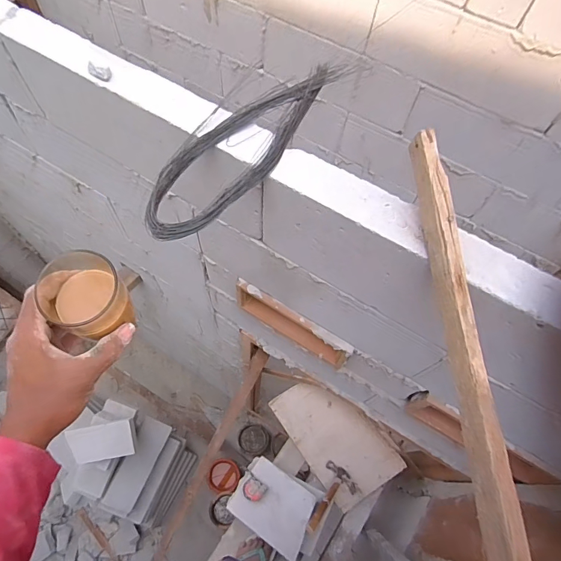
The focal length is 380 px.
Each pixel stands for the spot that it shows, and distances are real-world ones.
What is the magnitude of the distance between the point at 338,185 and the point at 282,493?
0.960m

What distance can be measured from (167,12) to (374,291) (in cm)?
160.3

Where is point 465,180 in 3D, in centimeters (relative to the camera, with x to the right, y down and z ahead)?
(66.1, -34.0, 151.5)

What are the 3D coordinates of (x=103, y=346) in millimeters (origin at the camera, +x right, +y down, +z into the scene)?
(-163, 62, 325)

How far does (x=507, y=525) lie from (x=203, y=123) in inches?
27.92

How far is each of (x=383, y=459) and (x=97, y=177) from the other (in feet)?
4.266

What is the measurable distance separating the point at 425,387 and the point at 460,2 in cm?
100.6

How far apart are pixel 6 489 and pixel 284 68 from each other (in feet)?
5.372

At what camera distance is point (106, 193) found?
1.068 m

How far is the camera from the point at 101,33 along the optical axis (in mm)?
1986

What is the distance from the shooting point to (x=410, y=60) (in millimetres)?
1335

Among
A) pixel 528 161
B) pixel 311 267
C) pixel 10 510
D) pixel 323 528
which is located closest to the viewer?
pixel 10 510

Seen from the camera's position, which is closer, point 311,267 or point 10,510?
point 10,510

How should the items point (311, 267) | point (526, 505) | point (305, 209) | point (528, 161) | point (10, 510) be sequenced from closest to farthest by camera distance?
point (10, 510) → point (305, 209) → point (311, 267) → point (526, 505) → point (528, 161)

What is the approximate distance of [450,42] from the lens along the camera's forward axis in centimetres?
123.6

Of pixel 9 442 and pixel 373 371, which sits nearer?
pixel 9 442

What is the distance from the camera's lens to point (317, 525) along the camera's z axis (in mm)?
1118

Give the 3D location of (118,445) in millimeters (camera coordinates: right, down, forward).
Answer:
(-1024, 1045, 2155)

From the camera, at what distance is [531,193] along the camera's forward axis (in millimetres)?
1431

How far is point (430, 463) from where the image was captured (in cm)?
135.4

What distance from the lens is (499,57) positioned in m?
1.212

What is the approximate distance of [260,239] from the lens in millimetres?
789

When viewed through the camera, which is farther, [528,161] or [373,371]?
[528,161]
